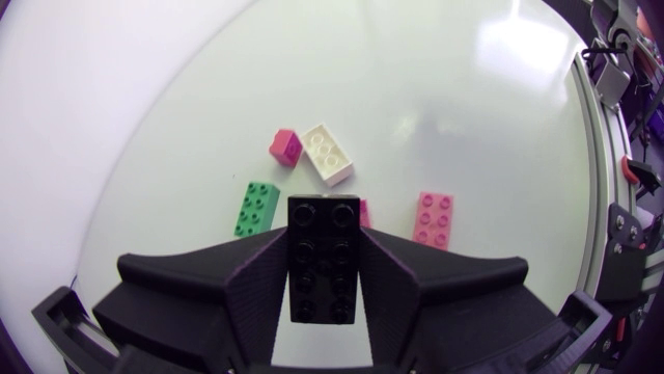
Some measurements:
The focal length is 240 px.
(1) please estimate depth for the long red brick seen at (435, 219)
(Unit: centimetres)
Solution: 17.4 centimetres.
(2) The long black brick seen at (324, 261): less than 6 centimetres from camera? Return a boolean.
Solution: False
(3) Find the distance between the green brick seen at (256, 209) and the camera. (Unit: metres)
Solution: 0.232 metres.
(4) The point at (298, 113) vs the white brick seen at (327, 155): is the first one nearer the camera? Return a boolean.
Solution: False
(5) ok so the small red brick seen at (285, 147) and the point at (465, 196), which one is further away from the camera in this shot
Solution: The small red brick seen at (285, 147).
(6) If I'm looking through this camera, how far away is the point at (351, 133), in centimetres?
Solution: 26.3 centimetres.
